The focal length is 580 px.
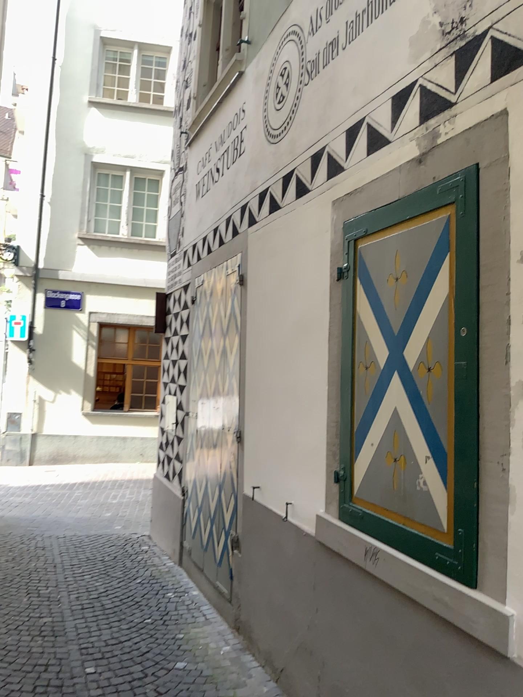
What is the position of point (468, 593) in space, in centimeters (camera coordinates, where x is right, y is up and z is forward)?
(73, -88, 202)

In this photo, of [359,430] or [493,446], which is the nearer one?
[493,446]

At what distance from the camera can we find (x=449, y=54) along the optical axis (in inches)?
88.8

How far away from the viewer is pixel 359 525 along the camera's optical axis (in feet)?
9.06

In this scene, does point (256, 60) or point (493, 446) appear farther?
point (256, 60)

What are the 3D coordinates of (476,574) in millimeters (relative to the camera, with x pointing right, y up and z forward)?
(760, -821, 2037)

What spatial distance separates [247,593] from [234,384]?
1.52 metres

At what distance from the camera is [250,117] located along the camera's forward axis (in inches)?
178

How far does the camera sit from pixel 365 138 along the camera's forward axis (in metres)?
2.84

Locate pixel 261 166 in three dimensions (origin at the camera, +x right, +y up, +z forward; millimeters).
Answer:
(8, 1258, 4172)

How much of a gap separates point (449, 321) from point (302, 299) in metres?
1.35

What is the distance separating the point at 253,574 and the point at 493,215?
298cm

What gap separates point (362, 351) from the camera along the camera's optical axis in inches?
112

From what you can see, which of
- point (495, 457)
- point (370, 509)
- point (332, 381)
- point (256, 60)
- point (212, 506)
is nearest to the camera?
point (495, 457)

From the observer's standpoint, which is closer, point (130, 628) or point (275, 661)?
point (275, 661)

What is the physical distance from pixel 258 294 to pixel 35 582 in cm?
307

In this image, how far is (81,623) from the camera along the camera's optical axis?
13.4 feet

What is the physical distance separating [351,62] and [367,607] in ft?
8.72

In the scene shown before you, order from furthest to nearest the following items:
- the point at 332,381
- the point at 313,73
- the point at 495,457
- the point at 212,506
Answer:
the point at 212,506, the point at 313,73, the point at 332,381, the point at 495,457

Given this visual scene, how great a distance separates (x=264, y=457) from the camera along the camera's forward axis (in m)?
3.93

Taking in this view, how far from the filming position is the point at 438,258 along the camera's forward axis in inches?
91.0

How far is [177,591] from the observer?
4773mm

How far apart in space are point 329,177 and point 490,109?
1.23 m
